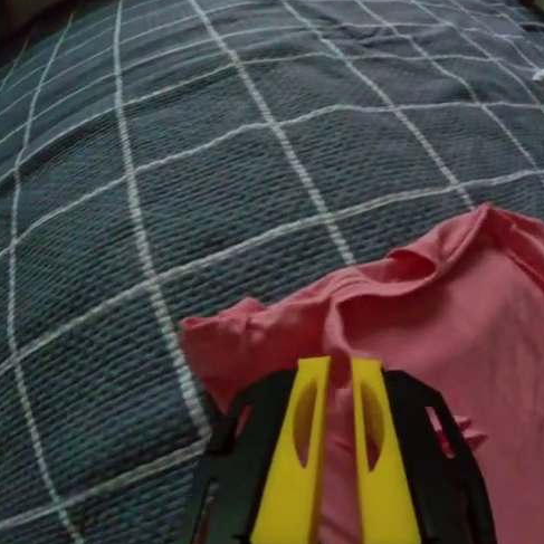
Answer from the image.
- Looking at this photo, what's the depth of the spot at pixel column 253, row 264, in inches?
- approx. 10.9 in
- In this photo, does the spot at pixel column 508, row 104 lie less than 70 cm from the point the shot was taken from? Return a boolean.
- true
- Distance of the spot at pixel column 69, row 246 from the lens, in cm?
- approx. 30.2 cm
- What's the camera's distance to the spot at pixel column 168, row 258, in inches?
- approx. 11.1 in
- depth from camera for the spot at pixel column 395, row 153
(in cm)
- approx. 34.2 cm
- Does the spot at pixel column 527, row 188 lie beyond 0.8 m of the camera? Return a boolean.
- false
